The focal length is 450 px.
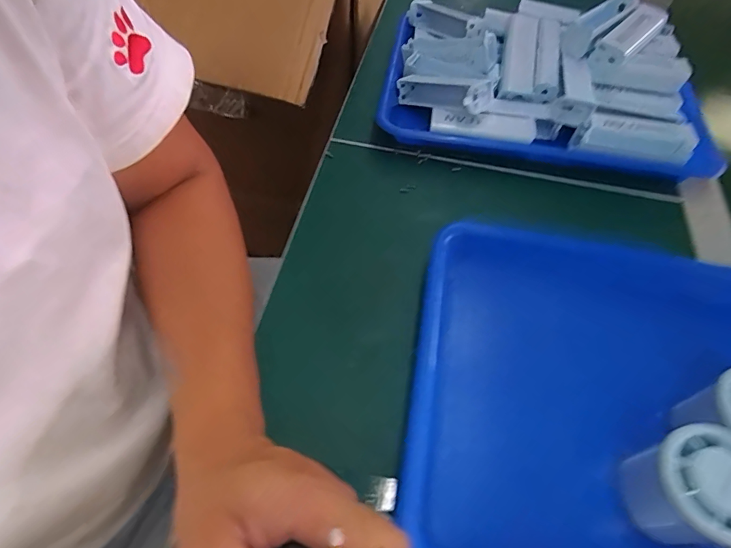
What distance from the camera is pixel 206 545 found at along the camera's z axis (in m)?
0.19

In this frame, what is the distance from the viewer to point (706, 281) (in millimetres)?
349

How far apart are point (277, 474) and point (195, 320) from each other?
5.09 inches

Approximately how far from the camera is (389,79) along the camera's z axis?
49.0 centimetres

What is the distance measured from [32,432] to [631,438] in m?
0.39

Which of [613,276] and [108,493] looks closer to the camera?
[108,493]

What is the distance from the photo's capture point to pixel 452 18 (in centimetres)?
51.2

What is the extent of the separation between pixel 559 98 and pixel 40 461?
49.8 centimetres

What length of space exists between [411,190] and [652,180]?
22.8 cm

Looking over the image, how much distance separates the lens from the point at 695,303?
0.35 meters

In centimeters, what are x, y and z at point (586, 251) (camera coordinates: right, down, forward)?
(17.3, -1.8, 35.4)

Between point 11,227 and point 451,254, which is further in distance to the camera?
point 451,254

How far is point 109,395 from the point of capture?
29.2 centimetres

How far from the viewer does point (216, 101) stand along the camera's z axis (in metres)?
0.49

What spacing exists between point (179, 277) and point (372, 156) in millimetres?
227

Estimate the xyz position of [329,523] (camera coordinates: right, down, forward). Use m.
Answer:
(-0.015, 0.104, 0.191)

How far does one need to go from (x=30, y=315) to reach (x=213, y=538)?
150mm

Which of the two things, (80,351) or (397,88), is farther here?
(397,88)

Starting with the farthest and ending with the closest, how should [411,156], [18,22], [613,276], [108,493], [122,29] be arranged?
[411,156] > [613,276] > [108,493] > [122,29] > [18,22]

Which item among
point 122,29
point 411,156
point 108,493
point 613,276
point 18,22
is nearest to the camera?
point 18,22

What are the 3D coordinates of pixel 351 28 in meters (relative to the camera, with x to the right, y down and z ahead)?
(-0.017, -0.299, 0.543)

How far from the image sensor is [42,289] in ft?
0.78

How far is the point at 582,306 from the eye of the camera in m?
0.35
